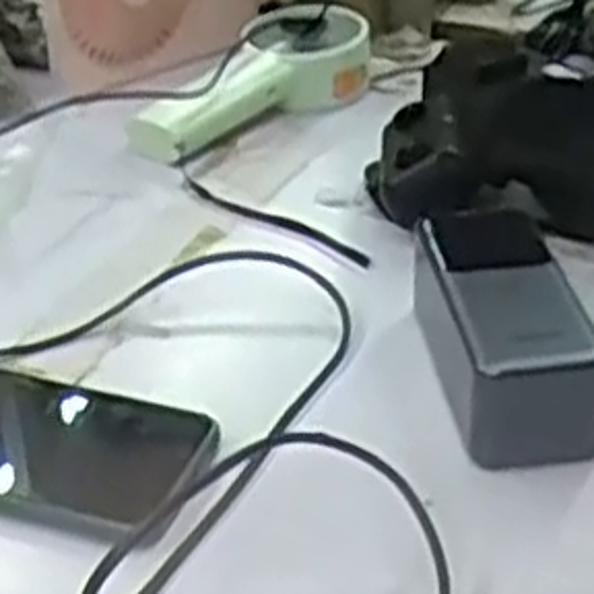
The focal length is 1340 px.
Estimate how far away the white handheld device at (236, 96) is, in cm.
81.3
